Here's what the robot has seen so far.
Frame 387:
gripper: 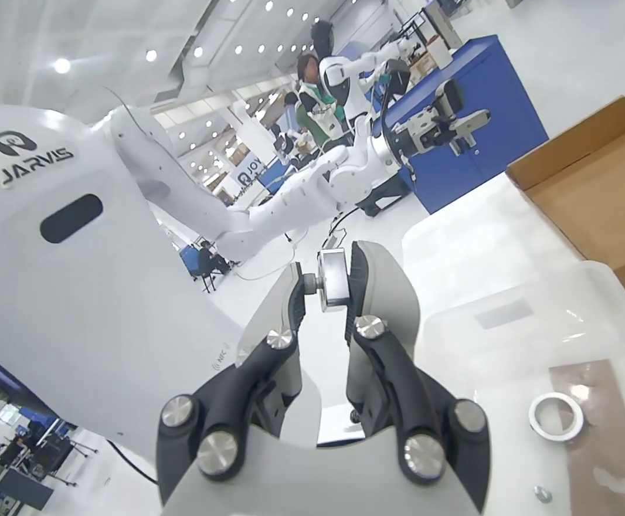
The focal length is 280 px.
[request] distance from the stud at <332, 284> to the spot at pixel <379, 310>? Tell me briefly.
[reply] Around 28 mm, point to point.
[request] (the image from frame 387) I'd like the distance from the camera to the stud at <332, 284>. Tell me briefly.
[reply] Around 124 mm.
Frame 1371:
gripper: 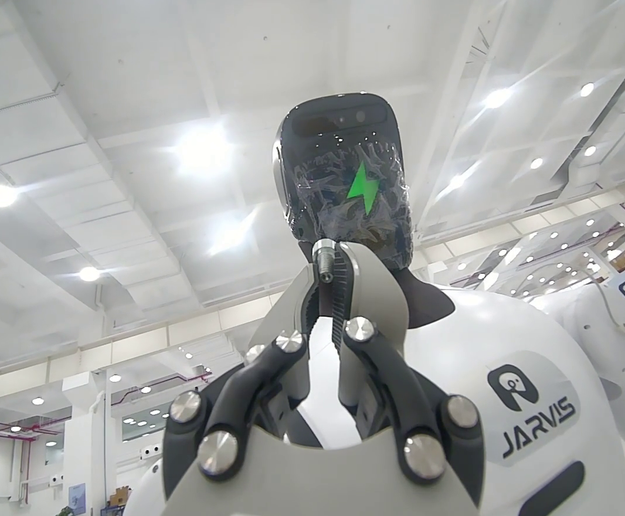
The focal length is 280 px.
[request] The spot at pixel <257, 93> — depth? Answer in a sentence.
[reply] I'd say 2736 mm.
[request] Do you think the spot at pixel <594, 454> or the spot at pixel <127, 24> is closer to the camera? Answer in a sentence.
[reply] The spot at pixel <594, 454> sits closer.
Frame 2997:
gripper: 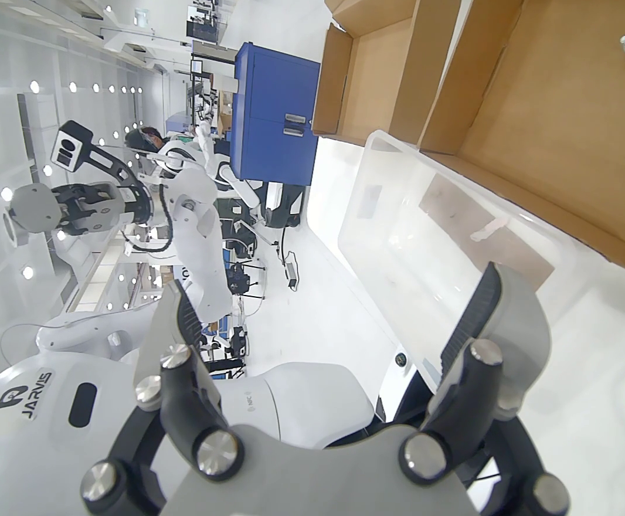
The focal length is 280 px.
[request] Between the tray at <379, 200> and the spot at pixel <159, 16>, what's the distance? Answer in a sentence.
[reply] I get 7471 mm.
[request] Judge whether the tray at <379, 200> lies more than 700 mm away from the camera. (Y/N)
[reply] N
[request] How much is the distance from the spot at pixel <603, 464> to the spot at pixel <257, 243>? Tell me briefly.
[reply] ~3702 mm
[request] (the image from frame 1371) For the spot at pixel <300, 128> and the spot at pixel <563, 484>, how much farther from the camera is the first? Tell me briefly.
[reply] About 132 mm further away.
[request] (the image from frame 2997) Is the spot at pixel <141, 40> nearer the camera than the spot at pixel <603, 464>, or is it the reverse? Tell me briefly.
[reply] Closer: the spot at pixel <603, 464>
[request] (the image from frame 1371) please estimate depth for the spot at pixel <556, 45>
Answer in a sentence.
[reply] It's 2998 mm away.
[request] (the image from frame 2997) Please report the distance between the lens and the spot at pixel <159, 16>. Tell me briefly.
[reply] Looks like 5342 mm.
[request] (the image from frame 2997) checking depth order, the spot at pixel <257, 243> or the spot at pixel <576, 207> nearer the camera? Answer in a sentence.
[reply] The closer one is the spot at pixel <576, 207>.
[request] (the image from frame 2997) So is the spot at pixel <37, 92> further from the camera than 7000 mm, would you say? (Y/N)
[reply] N
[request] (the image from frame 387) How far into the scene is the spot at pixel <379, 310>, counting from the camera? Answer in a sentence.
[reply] I'd estimate 101 mm.
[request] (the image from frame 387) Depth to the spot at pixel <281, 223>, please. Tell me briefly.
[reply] 625 mm or so.
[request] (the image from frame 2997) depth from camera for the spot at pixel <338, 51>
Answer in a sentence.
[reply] The spot at pixel <338, 51> sits about 613 mm away.
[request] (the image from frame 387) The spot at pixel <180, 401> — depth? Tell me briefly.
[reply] 72 mm, roughly.
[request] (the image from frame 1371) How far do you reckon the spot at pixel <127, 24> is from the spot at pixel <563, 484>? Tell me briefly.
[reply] Just about 3244 mm.
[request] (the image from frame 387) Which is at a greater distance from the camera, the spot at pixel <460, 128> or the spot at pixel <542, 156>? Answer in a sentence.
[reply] The spot at pixel <542, 156> is the more distant one.
